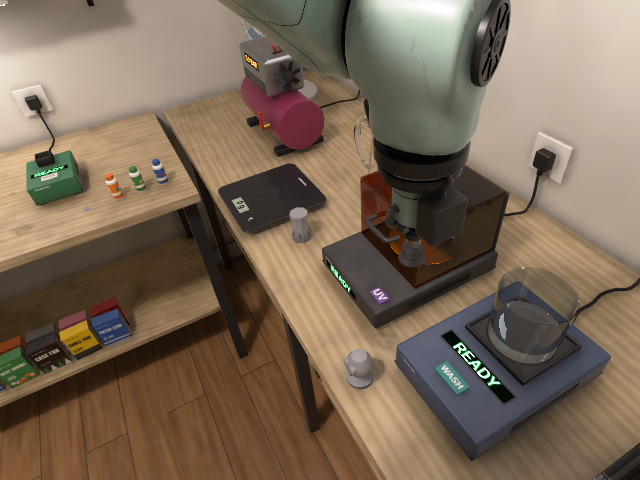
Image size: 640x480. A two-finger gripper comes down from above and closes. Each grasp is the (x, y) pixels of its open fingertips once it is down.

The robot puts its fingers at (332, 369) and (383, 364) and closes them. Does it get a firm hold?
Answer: Yes

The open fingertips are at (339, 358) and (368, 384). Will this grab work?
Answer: Yes

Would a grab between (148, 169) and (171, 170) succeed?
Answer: Yes

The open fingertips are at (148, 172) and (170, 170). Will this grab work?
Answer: Yes

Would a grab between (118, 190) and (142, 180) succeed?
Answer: No

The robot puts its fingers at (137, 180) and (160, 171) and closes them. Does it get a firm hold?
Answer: No

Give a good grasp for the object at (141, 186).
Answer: [[126, 178], [147, 177]]

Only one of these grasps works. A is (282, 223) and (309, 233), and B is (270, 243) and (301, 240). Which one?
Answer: A

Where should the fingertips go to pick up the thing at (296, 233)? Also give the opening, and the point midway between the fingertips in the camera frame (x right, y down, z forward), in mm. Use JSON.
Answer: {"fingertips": [[287, 225], [313, 222]], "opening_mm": 59, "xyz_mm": [-42, -35, 944]}

